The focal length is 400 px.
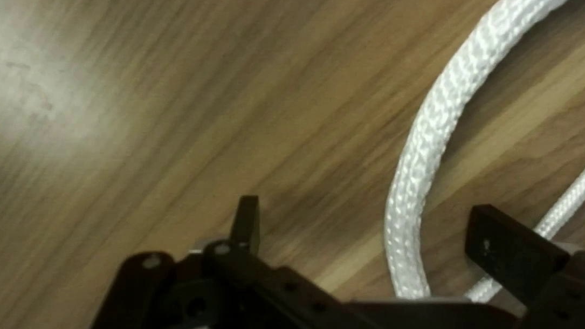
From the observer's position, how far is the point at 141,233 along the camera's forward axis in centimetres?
18.2

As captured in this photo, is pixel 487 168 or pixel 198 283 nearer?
pixel 198 283

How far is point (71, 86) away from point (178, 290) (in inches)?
4.29

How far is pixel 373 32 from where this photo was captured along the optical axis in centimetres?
14.5

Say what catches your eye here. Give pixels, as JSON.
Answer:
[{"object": "thick string", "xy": [429, 116]}]

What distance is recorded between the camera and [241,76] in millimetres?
156

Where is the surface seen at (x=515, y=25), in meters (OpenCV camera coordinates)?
(0.072, -0.045, 0.128)

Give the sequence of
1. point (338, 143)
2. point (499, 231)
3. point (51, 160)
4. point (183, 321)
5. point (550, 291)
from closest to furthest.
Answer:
1. point (550, 291)
2. point (183, 321)
3. point (499, 231)
4. point (338, 143)
5. point (51, 160)

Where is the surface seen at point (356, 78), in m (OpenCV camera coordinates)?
(0.024, -0.033, 0.150)

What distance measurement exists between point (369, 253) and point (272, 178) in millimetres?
52

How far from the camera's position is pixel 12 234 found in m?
0.19

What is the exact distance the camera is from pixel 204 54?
0.16 m

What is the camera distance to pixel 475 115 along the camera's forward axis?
5.81 inches

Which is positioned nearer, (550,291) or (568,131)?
(550,291)

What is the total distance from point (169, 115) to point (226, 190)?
40mm

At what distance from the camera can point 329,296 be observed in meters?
0.09

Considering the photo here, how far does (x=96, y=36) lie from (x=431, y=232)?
0.16 meters

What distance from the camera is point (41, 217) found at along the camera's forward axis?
0.19m
